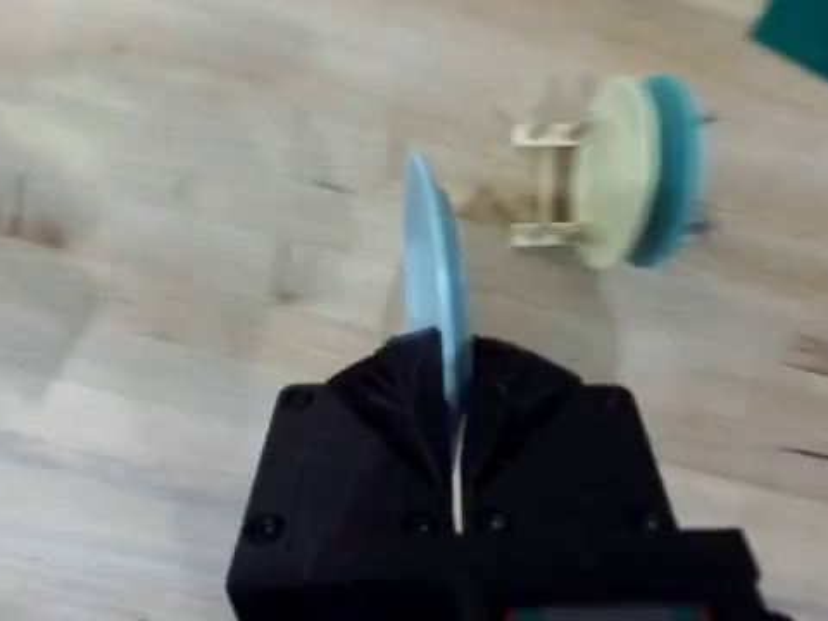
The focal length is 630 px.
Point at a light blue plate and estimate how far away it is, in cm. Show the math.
Position in the image: (677, 199)
Edges: (662, 261), (678, 79)
Span in pixels = sqrt((678 - 662)^2 + (261 - 79)^2) = 183 px
True span: about 10.1 cm
Distance = focal length * true span / span in pixels = 630 * 10.1 / 183 = 34.8 cm
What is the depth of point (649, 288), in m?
0.46
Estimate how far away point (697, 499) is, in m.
0.47
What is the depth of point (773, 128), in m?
0.45
